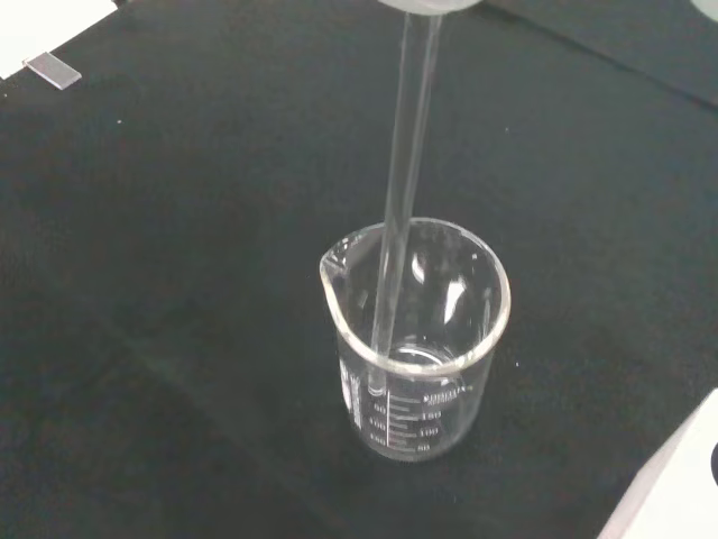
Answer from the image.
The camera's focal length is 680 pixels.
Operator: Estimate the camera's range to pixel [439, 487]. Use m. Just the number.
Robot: 0.311
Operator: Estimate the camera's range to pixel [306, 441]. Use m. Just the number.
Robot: 0.324
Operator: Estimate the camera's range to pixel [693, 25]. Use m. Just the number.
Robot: 0.499
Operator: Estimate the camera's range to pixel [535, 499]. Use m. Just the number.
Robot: 0.307
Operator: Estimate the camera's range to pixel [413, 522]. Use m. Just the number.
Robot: 0.302
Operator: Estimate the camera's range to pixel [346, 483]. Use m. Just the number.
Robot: 0.313
